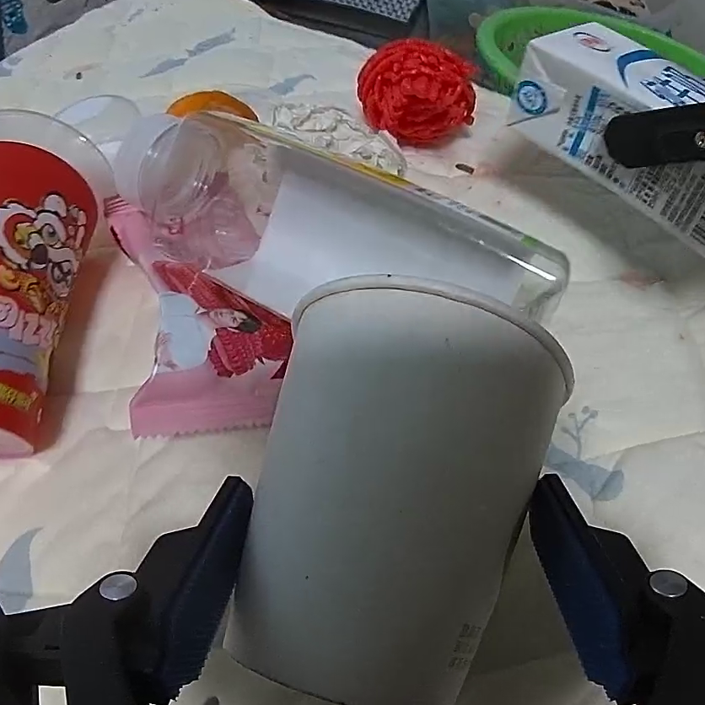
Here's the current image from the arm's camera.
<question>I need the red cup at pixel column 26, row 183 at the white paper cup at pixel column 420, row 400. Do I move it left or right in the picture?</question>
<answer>right</answer>
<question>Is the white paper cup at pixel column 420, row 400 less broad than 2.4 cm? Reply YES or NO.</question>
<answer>NO</answer>
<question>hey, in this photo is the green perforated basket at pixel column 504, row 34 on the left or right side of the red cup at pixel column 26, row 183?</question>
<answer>right</answer>
